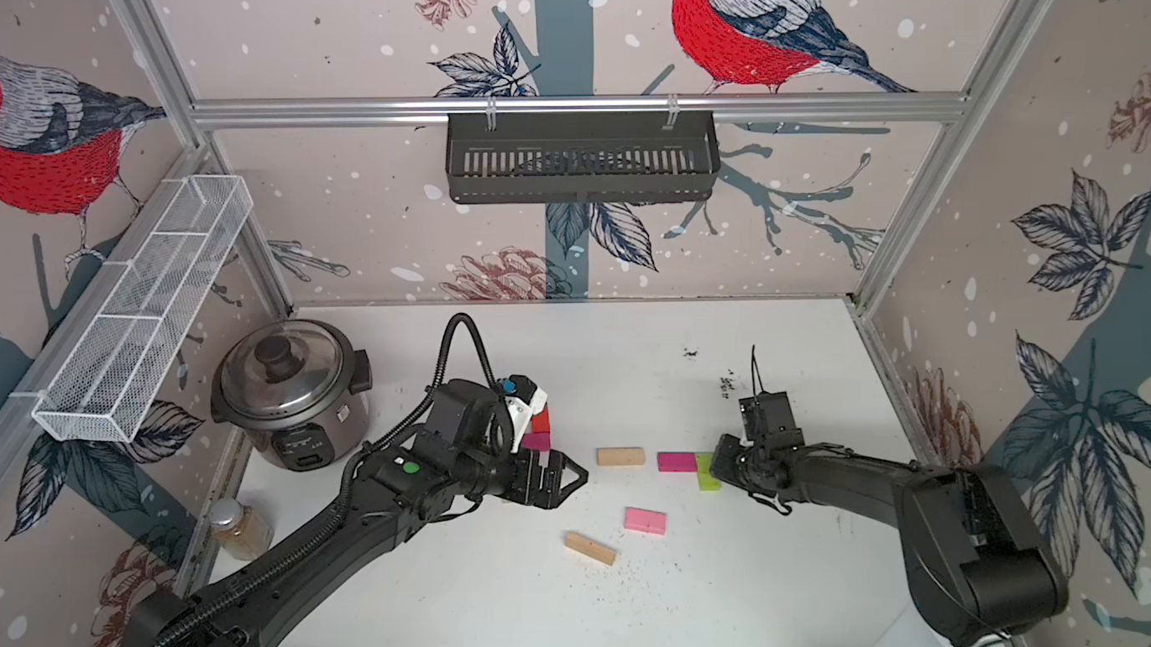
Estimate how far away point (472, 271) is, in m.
1.228
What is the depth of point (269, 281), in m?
1.207
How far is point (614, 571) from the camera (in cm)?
89.1
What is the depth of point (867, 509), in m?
0.600
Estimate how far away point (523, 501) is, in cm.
69.6
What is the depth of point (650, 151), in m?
0.957
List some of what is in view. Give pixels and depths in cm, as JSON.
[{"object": "slanted wood block", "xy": [578, 543], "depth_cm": 90.6}]
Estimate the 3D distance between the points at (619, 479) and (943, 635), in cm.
53.1
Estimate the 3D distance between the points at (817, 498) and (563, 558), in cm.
38.3
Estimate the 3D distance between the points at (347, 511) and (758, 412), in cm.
53.2
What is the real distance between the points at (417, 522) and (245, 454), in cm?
59.9
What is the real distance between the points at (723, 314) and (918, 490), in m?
0.796
